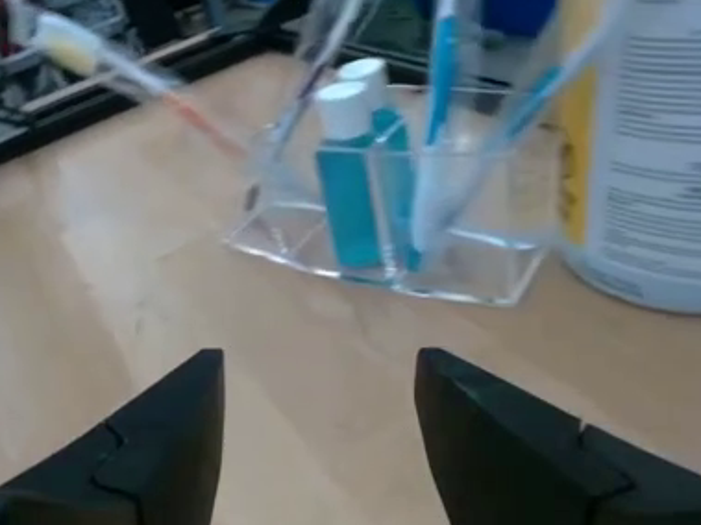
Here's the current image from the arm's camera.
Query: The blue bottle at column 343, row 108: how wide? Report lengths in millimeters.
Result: about 23 millimeters
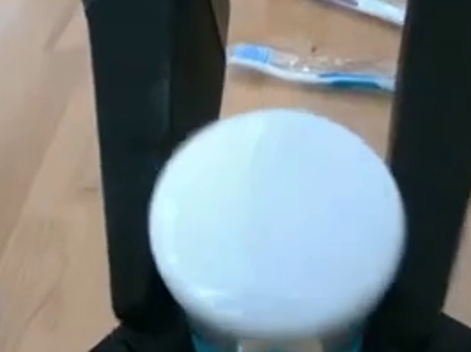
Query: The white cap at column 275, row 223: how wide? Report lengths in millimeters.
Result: about 25 millimeters
